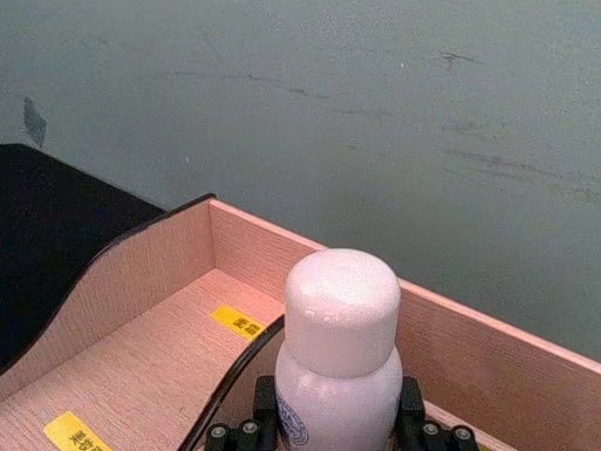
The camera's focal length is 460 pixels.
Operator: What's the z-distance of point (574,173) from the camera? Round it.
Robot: about 27 centimeters
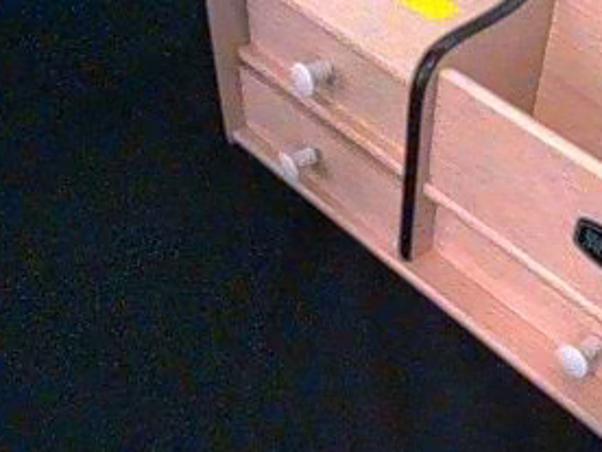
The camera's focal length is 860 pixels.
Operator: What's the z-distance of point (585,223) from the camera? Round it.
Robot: about 25 centimeters
